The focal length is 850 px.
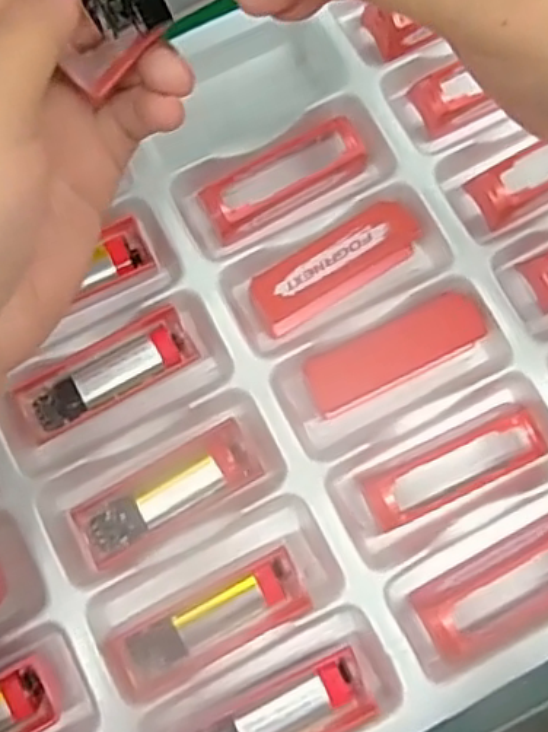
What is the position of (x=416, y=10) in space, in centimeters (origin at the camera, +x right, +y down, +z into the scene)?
(3.7, -9.1, 21.4)

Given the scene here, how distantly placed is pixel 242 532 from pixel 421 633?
0.280 ft

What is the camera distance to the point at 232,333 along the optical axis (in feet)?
1.236

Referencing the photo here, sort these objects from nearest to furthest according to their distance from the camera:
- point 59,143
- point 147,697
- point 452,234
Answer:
1. point 59,143
2. point 147,697
3. point 452,234

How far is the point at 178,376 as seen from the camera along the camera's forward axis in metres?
0.381

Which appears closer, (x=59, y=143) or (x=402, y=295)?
(x=59, y=143)

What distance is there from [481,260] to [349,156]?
0.251 feet

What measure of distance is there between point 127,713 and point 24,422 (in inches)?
4.89

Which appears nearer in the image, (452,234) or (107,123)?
(107,123)

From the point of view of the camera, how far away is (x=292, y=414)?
390mm

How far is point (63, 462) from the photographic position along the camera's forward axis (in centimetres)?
37.2

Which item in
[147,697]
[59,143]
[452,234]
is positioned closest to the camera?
[59,143]

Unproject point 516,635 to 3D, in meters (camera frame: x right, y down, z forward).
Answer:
(0.099, 0.109, 0.369)

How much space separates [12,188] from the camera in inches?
8.94

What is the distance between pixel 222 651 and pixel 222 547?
4.2 cm

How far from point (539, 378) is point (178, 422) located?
0.518 feet

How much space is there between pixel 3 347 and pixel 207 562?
16.1cm

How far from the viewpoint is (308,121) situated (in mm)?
389

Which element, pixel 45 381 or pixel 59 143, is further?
pixel 45 381

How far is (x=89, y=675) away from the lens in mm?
349

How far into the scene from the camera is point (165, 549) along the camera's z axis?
0.359 m

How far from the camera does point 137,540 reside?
0.363 meters

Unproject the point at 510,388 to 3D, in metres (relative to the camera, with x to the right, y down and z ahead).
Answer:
(0.105, 0.009, 0.390)
